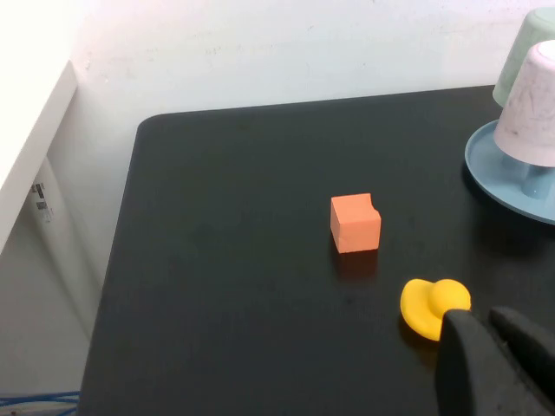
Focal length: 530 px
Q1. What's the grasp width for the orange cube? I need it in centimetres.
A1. 4.9 cm.

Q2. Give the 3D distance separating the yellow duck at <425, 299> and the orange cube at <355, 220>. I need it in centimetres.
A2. 9.6 cm.

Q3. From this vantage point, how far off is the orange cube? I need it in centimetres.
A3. 47.2 cm.

